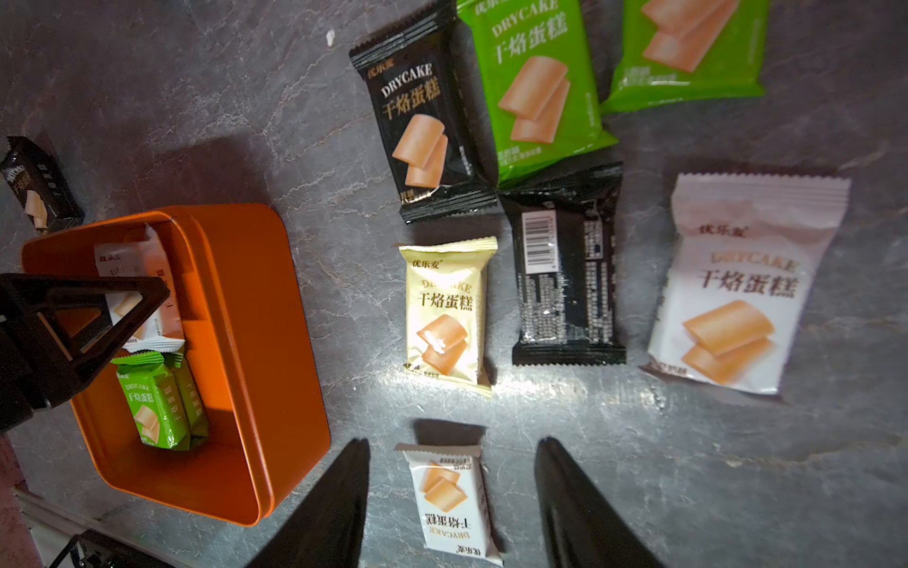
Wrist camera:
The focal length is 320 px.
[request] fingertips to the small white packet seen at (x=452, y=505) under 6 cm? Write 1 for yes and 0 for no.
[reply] 0
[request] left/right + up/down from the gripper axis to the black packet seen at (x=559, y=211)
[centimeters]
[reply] 4.9 cm to the right, then 4.9 cm up.
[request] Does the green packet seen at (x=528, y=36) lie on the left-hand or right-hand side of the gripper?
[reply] Right.
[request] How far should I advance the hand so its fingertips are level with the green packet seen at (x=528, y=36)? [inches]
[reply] Around 3.8 in.
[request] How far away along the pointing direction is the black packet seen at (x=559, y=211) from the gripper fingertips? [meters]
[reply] Around 0.078 m.
